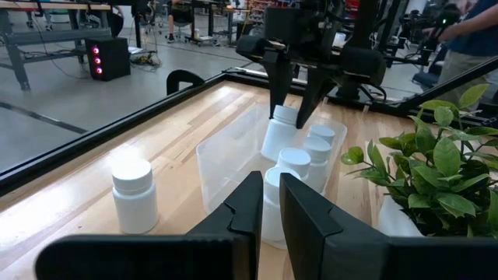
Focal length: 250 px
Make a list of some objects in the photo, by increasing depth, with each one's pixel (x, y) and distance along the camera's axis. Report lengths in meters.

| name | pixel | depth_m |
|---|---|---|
| green potted plant | [437, 180] | 0.183 |
| metal workbench | [12, 40] | 2.539 |
| black computer tower | [109, 60] | 3.179 |
| black chair | [115, 22] | 3.469 |

